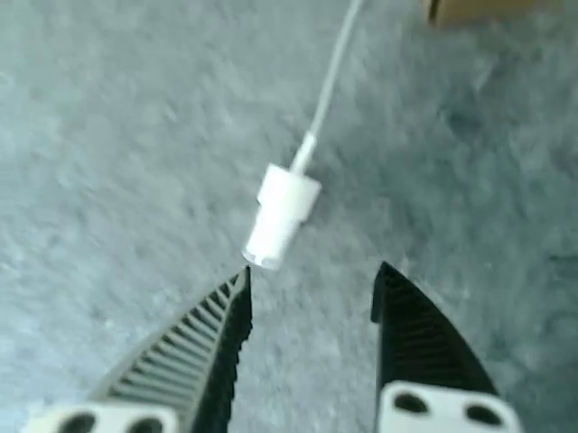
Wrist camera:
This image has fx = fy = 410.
point [351, 397] observed depth:
7 inches.
point [116, 302] camera distance:
8 inches.
point [459, 301] depth from viewpoint:
7 inches.
far object point [135, 342] vs point [453, 203]:
Point [135, 342].
point [464, 58] or point [144, 262] farther away:
Point [144, 262].
point [144, 262] ↔ point [464, 58] distance:
7 inches.
